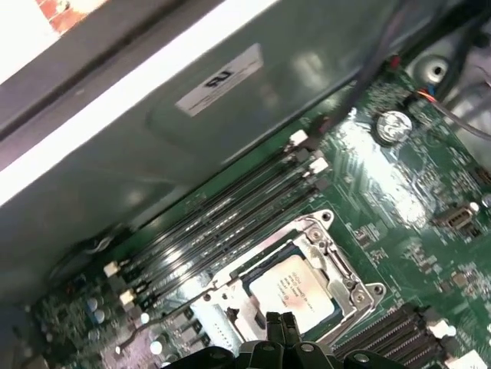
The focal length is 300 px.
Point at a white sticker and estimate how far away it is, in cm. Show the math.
Location: (229, 76)
Opposite edges: (183, 110), (260, 53)
Size in pixels = sqrt((260 - 183)^2 + (110 - 53)^2) = 96 px
True size: about 3.0 cm
Distance = focal length * true size / size in pixels = 300 * 3.0 / 96 = 9.4 cm
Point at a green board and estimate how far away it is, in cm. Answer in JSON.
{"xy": [386, 192], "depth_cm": 19.3}
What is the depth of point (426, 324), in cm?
17.3
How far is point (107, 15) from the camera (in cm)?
5.5
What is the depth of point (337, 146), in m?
0.197
